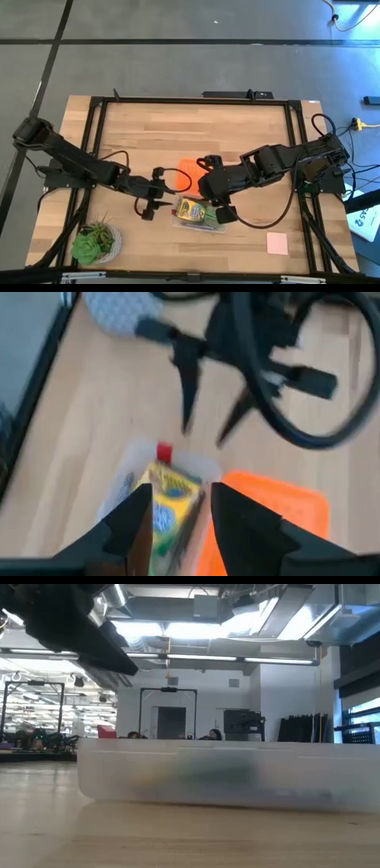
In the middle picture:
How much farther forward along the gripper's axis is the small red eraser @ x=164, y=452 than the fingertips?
roughly 28.0 centimetres
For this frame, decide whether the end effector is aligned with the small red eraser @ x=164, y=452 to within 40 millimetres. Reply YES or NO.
NO
